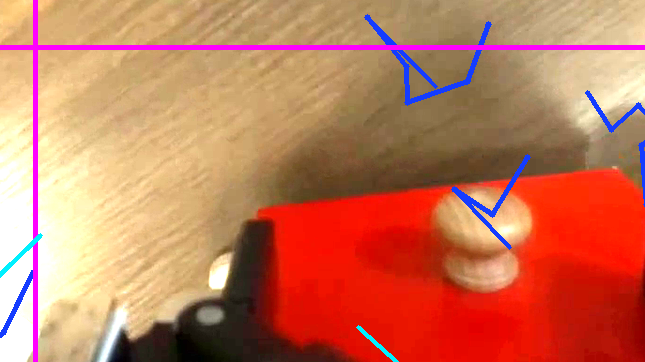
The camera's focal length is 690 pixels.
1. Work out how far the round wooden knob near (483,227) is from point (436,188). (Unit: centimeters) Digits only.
4.7
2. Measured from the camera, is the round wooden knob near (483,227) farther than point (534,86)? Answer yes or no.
no
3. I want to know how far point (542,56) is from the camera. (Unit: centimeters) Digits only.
20.5
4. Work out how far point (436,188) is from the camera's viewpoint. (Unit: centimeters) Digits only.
20.5
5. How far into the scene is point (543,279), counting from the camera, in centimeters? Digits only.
16.7
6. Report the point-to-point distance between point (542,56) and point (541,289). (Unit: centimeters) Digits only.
7.7
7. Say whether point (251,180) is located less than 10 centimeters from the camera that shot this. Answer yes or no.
no
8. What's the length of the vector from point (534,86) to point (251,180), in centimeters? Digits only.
9.3
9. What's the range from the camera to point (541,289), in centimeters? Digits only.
16.3
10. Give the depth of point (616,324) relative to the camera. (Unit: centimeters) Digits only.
15.1
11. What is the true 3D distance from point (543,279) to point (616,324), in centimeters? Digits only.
2.1
